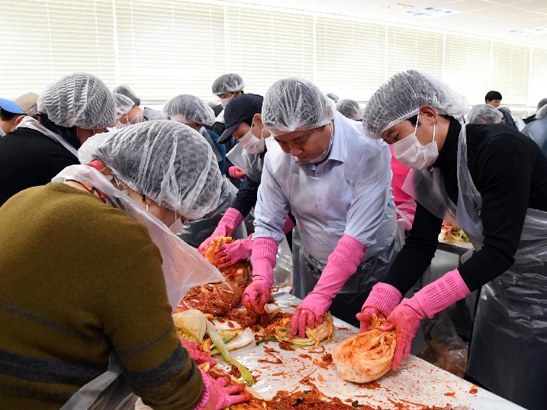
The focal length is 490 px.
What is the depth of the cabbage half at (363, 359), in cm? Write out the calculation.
Edges: (332, 355), (393, 355)
True span: about 23.3 cm
Span in pixels = 393 - 332 = 61 px
Distance = focal length * true span / span in pixels = 490 * 23.3 / 61 = 187.2 cm
